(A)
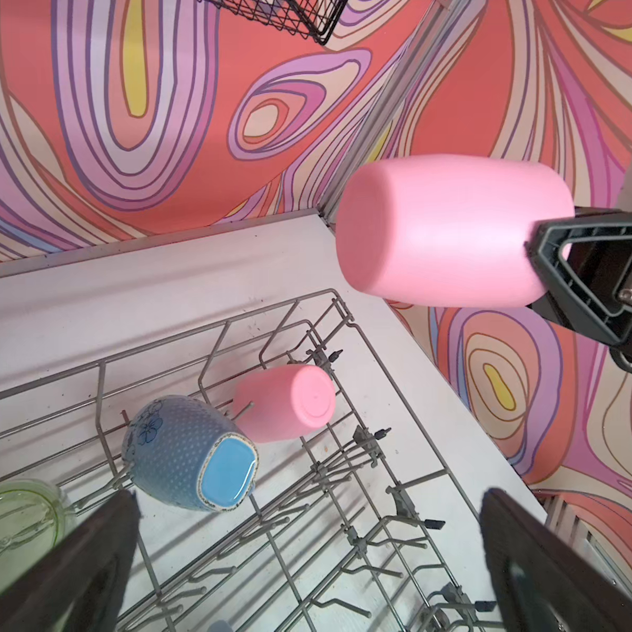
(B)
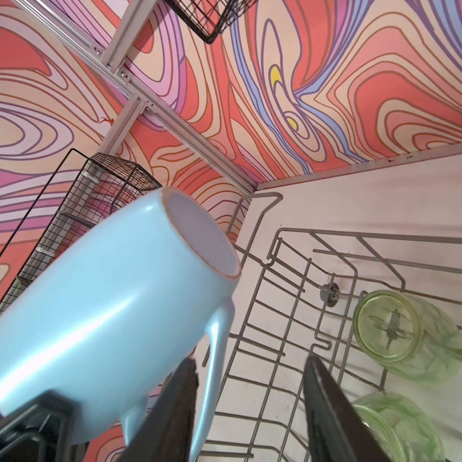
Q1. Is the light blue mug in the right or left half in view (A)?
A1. left

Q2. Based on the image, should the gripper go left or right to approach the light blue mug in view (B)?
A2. left

